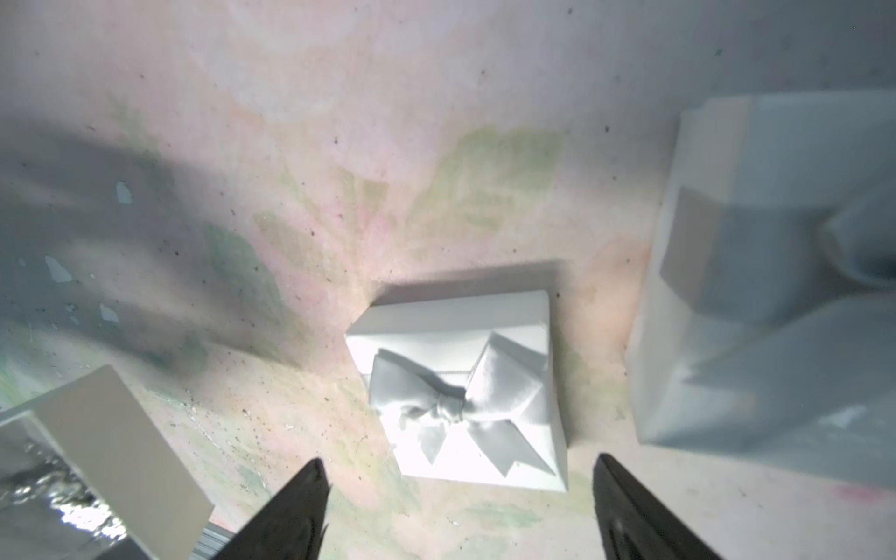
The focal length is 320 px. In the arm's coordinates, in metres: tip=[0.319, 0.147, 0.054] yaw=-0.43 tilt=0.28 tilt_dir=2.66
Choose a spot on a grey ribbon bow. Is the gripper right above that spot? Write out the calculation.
Grey ribbon bow: at (505, 388)
Spot straight below the gripper: (468, 419)
Gap right in the image: about 0.012 m
Gap up in the image: about 0.015 m
Image right, in the arm's axes = (cos(yaw), sin(yaw)) = (cos(-0.43), sin(-0.43)) = (0.909, -0.417)
Image up, in the arm's axes = (-sin(yaw), cos(yaw)) = (0.417, 0.909)
Move = gap right * image right + gap up * image up = 0.012 * (0.909, -0.417) + 0.015 * (0.417, 0.909) = (0.017, 0.009) m
New position = tip + move = (0.319, 0.147) + (0.017, 0.009) = (0.336, 0.156) m
Distance to move = sqrt(0.017^2 + 0.009^2) = 0.019 m
Lined up (within 0.02 m)? 0.019 < 0.02, so yes
